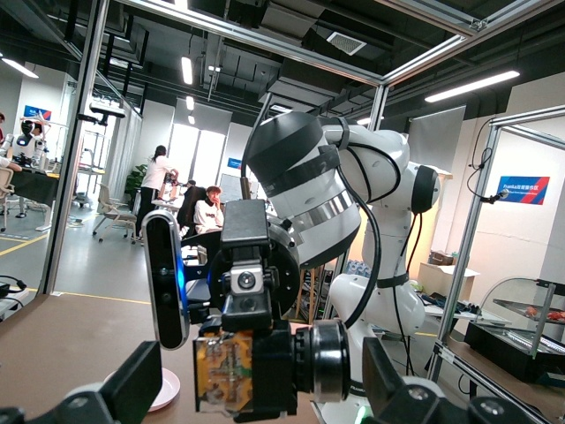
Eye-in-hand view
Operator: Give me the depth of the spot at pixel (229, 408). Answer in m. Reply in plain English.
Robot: The range from the camera to the spot at pixel (229, 408) is 0.151m.
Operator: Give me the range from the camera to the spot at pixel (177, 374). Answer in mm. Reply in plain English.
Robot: The depth of the spot at pixel (177, 374) is 943mm.
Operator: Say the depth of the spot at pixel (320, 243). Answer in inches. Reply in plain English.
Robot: From where the picture was taken, the spot at pixel (320, 243) is about 14.5in away.
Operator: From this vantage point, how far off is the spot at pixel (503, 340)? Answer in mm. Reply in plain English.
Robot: From the viewpoint of this photo, the spot at pixel (503, 340) is 1578mm away.
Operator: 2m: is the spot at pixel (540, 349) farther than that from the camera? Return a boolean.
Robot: false
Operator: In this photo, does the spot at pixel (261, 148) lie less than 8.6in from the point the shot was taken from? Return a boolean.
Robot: false
